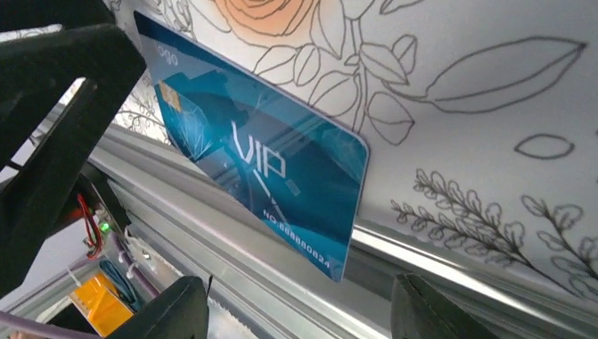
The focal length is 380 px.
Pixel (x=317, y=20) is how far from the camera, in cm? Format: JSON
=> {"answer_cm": 6.5}
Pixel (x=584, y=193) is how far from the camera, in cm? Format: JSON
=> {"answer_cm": 4.9}
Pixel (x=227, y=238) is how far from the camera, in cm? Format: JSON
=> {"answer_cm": 15.8}
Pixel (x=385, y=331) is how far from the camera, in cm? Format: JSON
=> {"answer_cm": 10.5}
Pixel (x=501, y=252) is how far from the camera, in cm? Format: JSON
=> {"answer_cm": 6.4}
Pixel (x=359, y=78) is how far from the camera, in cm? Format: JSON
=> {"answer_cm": 6.5}
